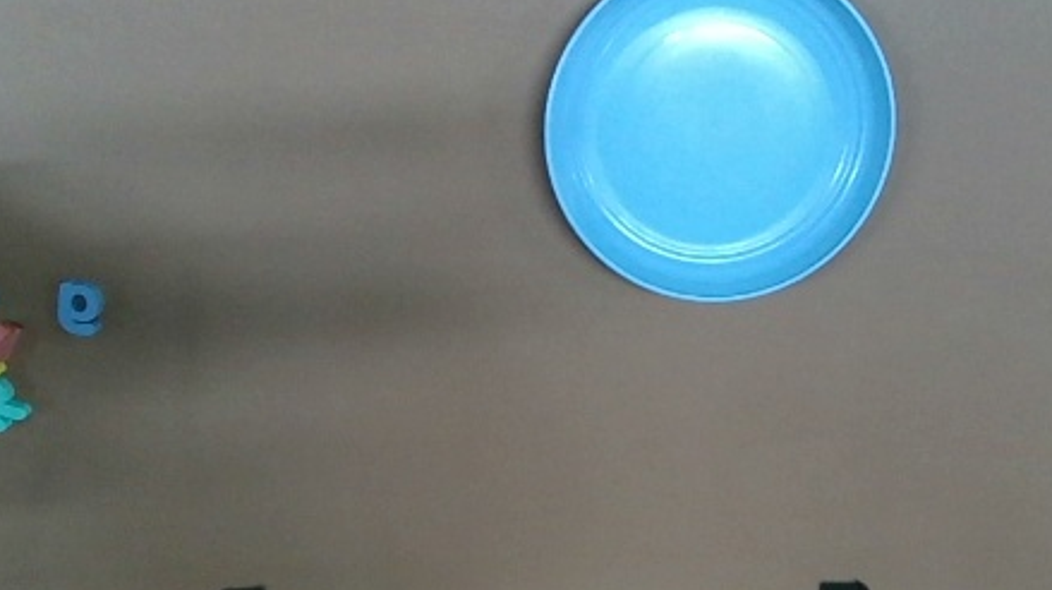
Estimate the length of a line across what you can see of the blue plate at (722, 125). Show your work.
Actual span ≈ 19.7 cm
Edges: (545, 127), (895, 127)
Span in pixels = 895 − 545 = 350 px
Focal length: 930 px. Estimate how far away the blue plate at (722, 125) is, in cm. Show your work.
Depth = focal length × actual span ÷ span in pixels = 930 × 19.7 ÷ 350 = 52.3 cm
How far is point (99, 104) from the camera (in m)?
0.529
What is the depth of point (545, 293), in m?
0.569
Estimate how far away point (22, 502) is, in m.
0.602
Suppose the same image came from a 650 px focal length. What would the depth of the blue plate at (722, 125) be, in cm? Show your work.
Depth = focal length × actual span ÷ span in pixels = 650 × 19.7 ÷ 350 = 36.6 cm
